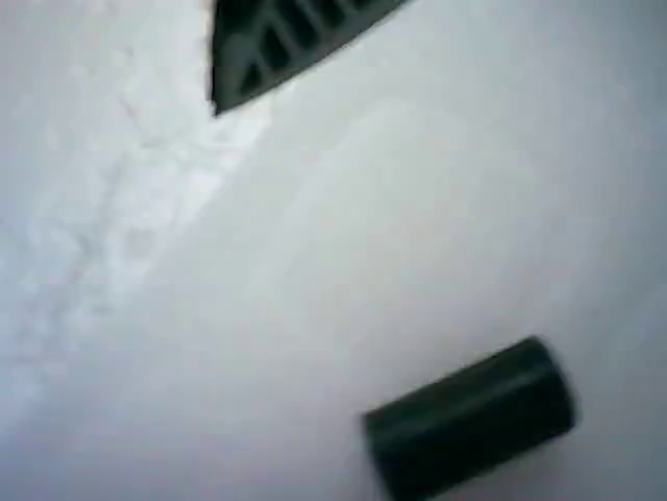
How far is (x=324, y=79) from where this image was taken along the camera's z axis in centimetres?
20.2

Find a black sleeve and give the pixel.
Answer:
[469,419]
